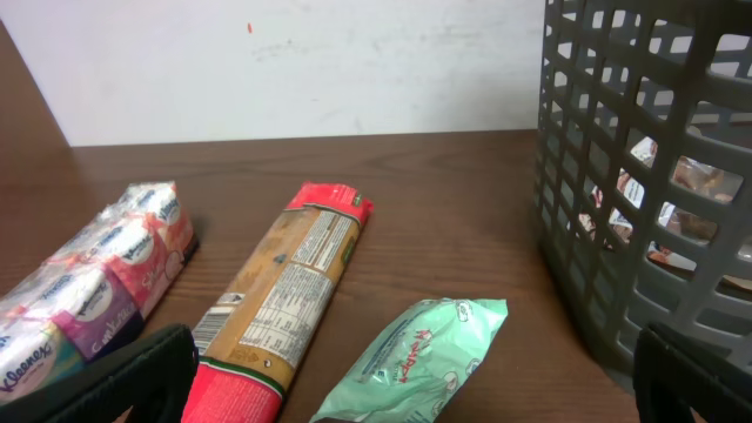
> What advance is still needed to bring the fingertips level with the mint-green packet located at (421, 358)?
Estimated 9.2 centimeters.
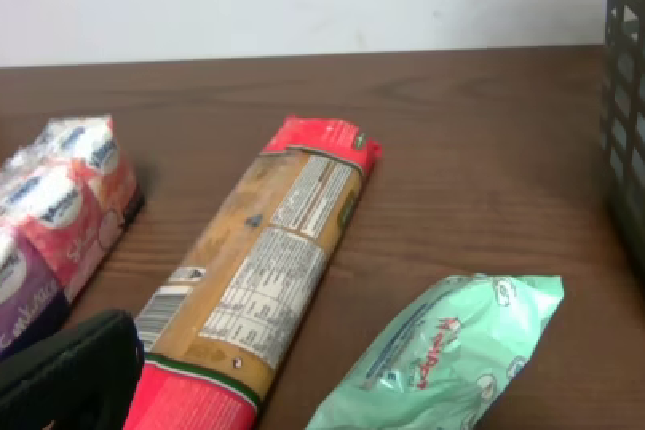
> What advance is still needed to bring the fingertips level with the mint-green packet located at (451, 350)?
Estimated 9.5 centimeters.
